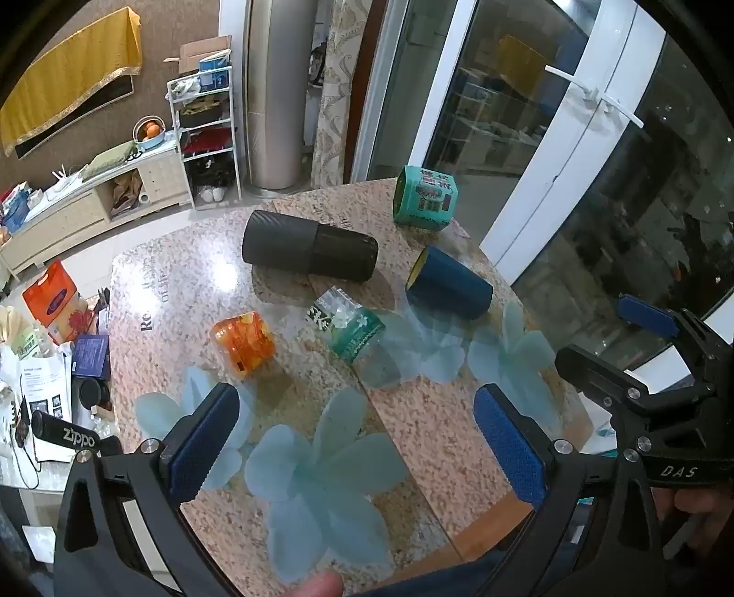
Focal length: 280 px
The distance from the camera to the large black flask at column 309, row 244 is 13.7 inches.
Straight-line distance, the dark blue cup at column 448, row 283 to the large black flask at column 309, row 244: 7.5 inches.
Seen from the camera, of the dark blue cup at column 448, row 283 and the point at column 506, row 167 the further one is the point at column 506, row 167.
